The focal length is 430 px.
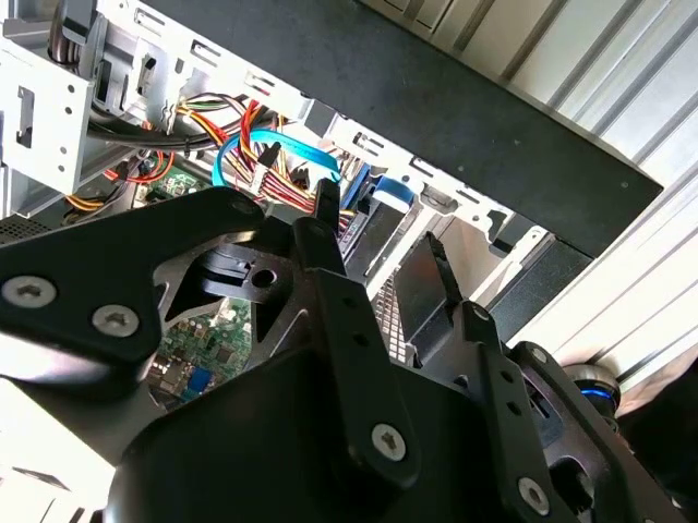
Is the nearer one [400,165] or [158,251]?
[158,251]

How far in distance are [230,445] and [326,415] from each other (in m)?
0.016

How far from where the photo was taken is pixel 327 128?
0.556 feet

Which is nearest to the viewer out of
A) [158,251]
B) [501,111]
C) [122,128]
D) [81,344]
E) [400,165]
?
[81,344]

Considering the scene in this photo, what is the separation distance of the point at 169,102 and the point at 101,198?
0.416ft

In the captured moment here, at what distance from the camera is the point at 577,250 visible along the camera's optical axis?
176 mm

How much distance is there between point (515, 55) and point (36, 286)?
12.59 inches

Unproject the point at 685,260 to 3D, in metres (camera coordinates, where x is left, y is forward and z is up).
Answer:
(-0.285, 0.360, -0.001)

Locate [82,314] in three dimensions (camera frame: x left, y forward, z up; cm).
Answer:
(4.0, 6.4, -0.8)

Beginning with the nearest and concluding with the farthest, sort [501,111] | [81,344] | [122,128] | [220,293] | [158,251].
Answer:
[81,344]
[158,251]
[220,293]
[501,111]
[122,128]

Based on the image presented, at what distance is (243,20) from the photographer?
148 mm

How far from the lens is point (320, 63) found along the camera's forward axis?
151 mm

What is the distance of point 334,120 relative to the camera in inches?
6.58

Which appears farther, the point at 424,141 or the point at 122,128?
the point at 122,128

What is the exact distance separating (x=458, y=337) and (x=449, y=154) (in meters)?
0.078

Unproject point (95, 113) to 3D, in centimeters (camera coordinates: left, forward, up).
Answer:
(13.7, 23.2, 7.9)

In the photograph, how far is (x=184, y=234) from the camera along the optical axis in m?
0.090

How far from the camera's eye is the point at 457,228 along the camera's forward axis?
0.344m

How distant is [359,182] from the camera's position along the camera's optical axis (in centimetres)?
20.2

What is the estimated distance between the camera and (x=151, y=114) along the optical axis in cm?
29.2

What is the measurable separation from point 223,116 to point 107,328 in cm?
30.7

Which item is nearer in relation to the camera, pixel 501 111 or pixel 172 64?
pixel 501 111

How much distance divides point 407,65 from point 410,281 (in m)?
0.075
